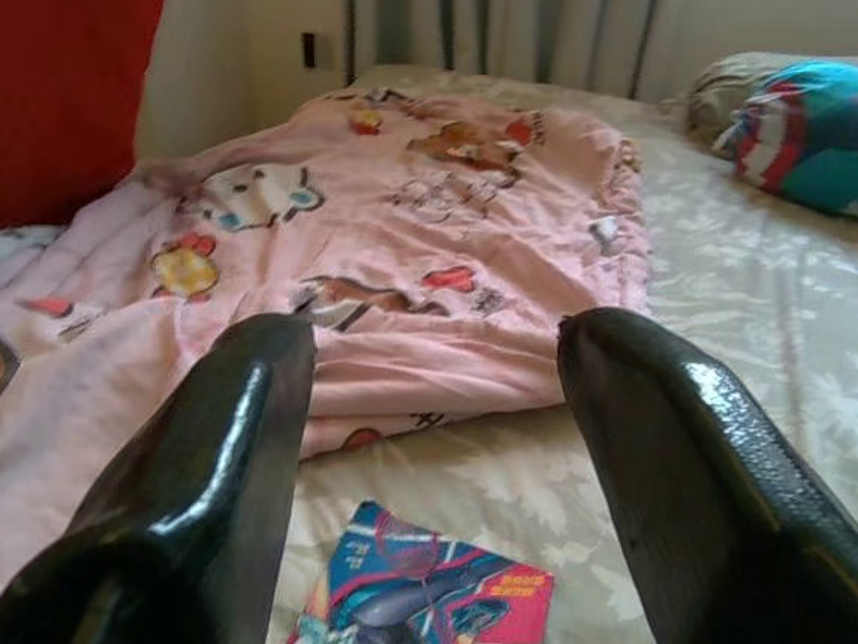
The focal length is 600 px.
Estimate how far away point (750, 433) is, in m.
0.062
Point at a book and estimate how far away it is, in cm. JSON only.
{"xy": [417, 616], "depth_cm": 37.5}
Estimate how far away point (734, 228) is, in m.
0.863
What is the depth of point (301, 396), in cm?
9.1
